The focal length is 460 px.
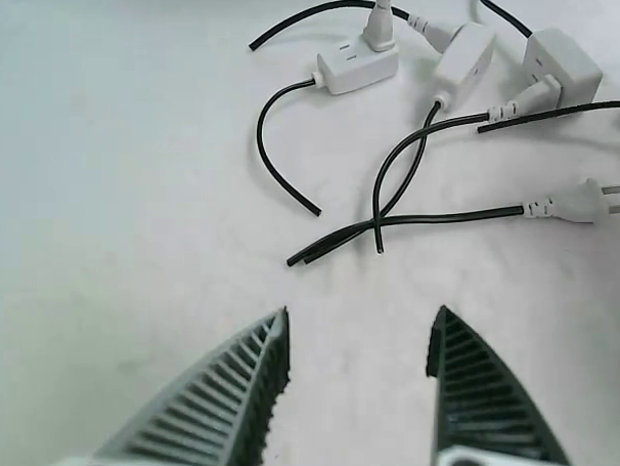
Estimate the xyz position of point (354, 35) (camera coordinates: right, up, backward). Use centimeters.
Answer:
(3.2, 14.3, -33.7)

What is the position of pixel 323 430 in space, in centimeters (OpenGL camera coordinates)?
(0.6, -8.8, -20.6)

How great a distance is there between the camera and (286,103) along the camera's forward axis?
0.31 m

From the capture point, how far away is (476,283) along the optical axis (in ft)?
0.75

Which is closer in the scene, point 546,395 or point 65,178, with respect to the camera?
point 546,395

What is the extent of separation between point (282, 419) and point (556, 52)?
24.5 cm

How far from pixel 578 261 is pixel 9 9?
1.638 ft

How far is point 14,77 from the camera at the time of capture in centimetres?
36.9

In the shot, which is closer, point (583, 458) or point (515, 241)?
point (583, 458)

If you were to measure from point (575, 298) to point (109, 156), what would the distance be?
28.7cm

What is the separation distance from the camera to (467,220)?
244mm

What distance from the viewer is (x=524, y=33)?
0.30 m

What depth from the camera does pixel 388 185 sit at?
0.873ft

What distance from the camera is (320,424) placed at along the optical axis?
0.21 m

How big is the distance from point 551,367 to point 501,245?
6.3cm

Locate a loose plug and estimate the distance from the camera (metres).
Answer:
[581,203], 0.232 metres

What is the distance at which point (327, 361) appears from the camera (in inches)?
8.71

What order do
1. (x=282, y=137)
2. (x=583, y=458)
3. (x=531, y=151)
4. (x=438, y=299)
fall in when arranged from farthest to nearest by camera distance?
1. (x=282, y=137)
2. (x=531, y=151)
3. (x=438, y=299)
4. (x=583, y=458)
